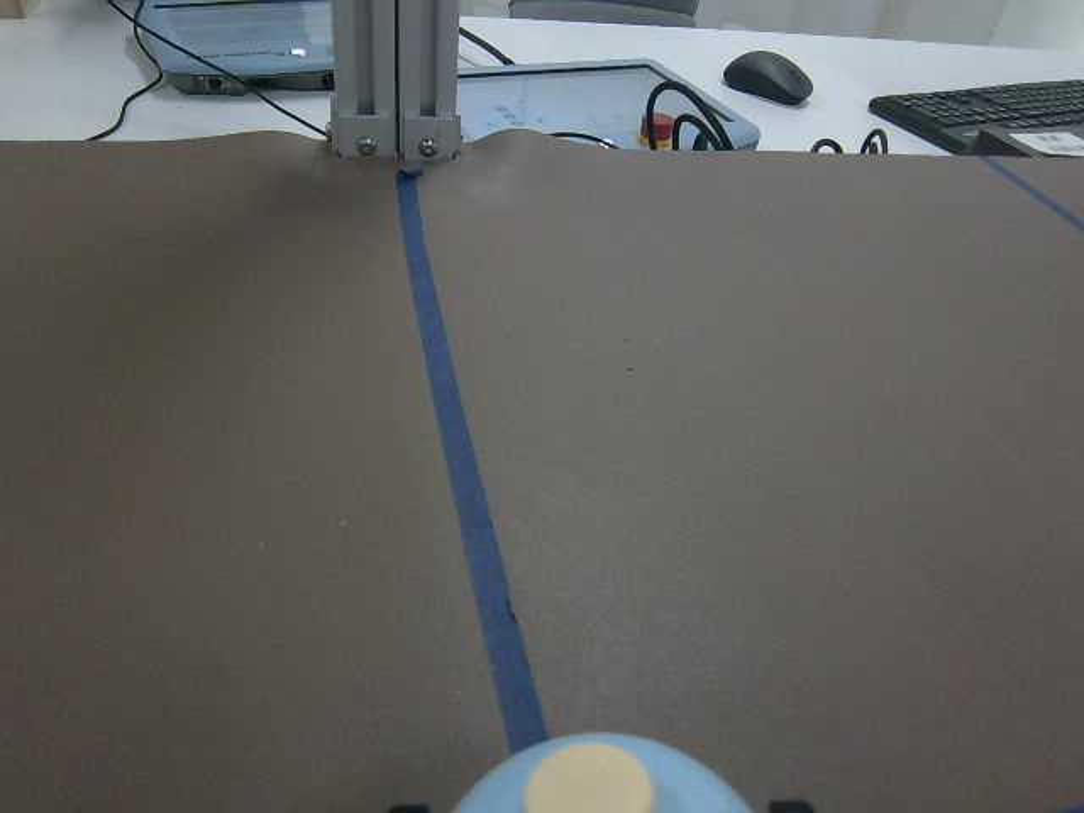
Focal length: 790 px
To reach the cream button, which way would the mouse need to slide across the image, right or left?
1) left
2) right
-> 1
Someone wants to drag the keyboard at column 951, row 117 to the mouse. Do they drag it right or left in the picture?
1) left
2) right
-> 1
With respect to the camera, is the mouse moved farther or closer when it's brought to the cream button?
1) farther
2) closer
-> 2
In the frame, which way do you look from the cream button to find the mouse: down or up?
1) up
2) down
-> 1
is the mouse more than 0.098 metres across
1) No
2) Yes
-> 1
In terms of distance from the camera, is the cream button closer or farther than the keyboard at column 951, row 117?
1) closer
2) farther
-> 1
